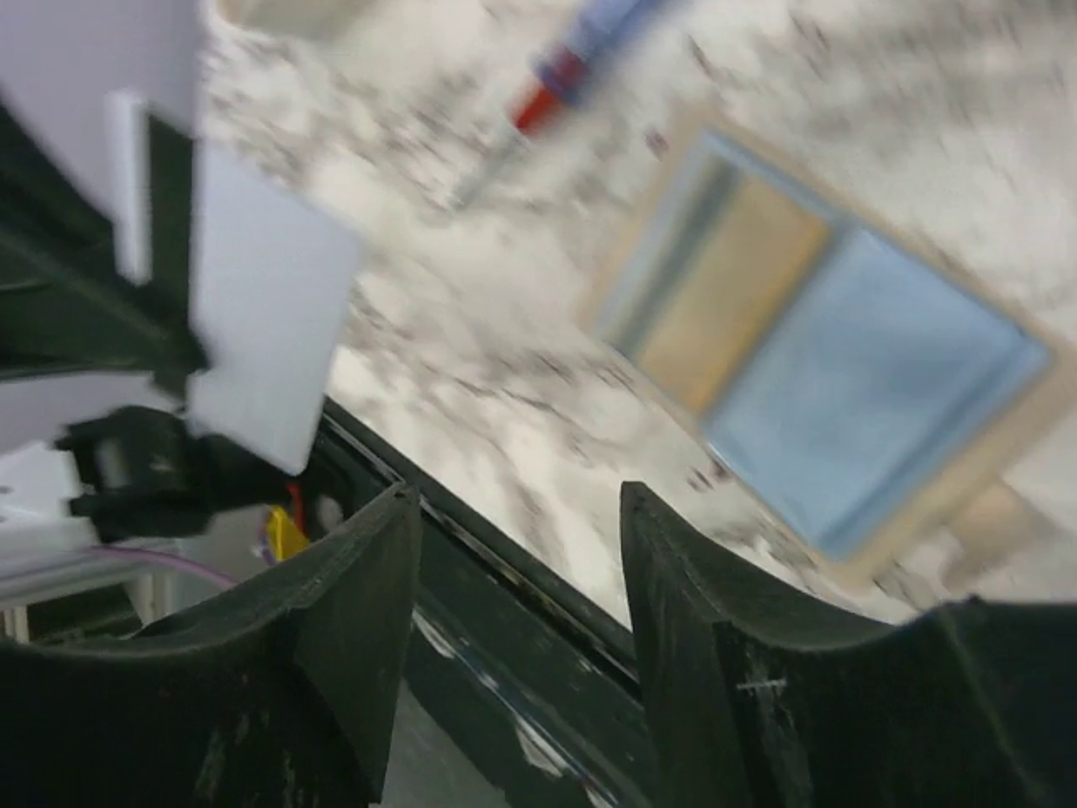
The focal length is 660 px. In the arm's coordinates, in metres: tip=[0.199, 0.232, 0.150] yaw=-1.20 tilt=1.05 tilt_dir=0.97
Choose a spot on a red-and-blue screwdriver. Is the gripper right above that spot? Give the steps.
Red-and-blue screwdriver: at (584, 46)
Where the gripper would land: (773, 441)
Gap right in the picture ≈ -0.072 m
Gap up in the picture ≈ 0.158 m
Picture right, in the arm's axes = (cos(yaw), sin(yaw)) = (cos(-1.20), sin(-1.20)) = (0.362, -0.932)
Picture up, in the arm's axes = (-sin(yaw), cos(yaw)) = (0.932, 0.362)
Move = gap right · picture right + gap up · picture up = -0.072 · (0.362, -0.932) + 0.158 · (0.932, 0.362) = (0.121, 0.124) m
Target = tip + move = (0.199, 0.232) + (0.121, 0.124) = (0.320, 0.356) m
Length of the move = √(0.121² + 0.124²) = 0.173 m
Lined up (within 0.02 m)? 0.173 ≥ 0.02, so no
